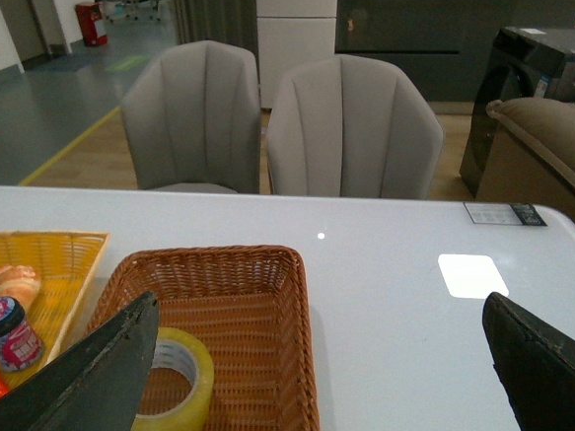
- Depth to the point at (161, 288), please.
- 54.5 cm
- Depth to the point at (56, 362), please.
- 7.2 cm
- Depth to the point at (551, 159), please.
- 120.4 cm
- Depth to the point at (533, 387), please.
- 8.1 cm
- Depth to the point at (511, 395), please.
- 8.8 cm
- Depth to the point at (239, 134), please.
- 119.9 cm
